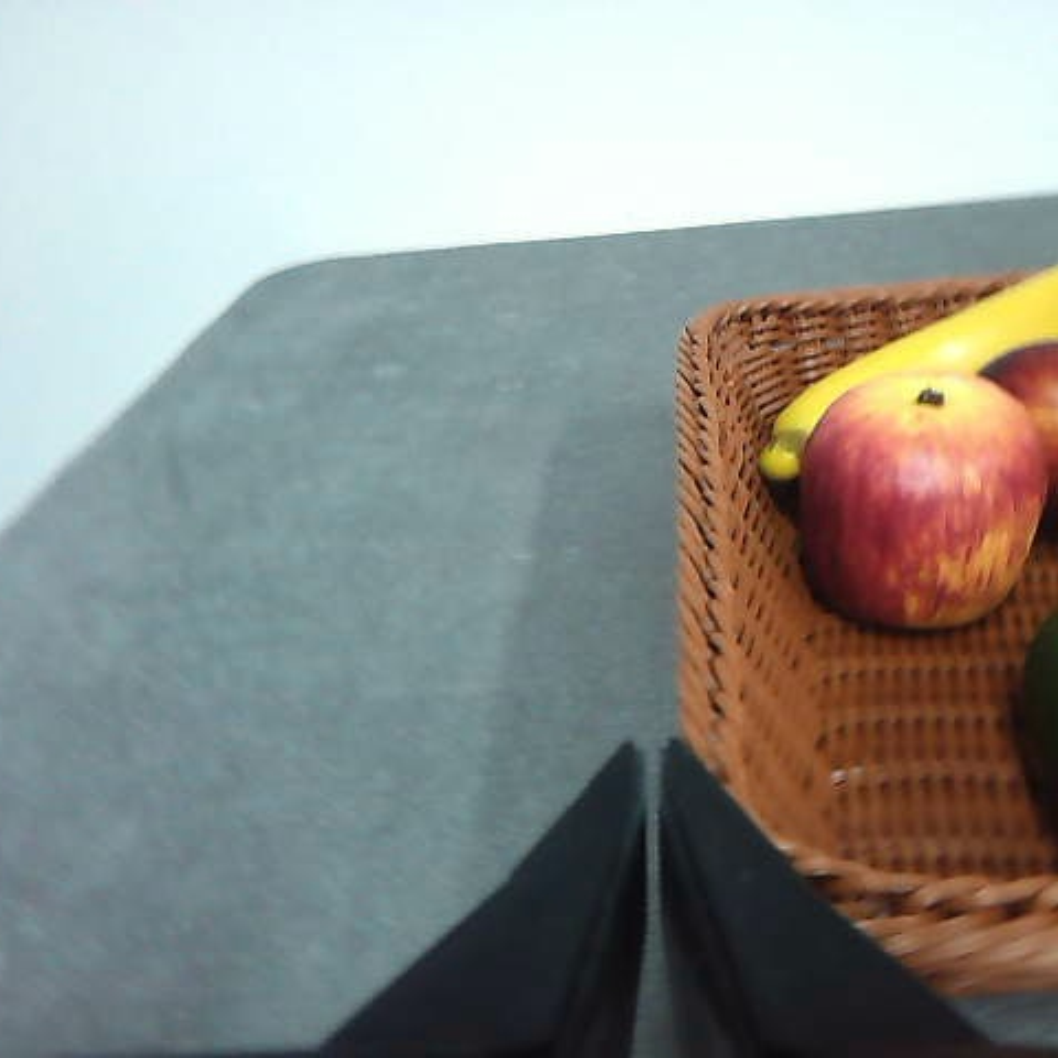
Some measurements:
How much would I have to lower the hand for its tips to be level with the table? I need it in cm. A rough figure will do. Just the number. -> 11
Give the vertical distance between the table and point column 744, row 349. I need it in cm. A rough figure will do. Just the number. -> 5
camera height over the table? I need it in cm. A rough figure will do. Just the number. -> 21
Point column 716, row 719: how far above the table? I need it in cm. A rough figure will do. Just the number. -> 6
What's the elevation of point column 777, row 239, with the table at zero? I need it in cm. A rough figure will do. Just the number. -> 0
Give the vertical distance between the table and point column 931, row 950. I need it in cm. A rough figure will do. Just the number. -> 5
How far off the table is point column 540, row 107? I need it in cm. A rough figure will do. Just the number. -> 8
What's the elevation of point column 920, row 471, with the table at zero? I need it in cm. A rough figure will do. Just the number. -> 7
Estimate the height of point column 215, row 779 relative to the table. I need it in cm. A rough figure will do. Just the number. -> 0
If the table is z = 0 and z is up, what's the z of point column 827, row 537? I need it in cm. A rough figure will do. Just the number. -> 4
